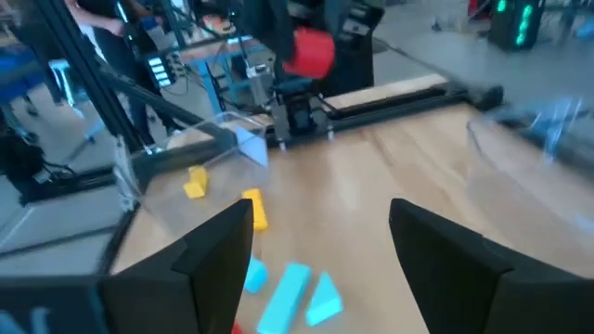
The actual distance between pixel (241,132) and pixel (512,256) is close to 56.6 cm.
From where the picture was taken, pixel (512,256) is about 6.7 cm away.
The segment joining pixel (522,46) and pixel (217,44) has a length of 307.6 cm.
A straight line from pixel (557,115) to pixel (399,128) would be 25.8 cm long.
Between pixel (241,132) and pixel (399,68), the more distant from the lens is pixel (399,68).
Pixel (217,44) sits 172.1 cm from the camera.
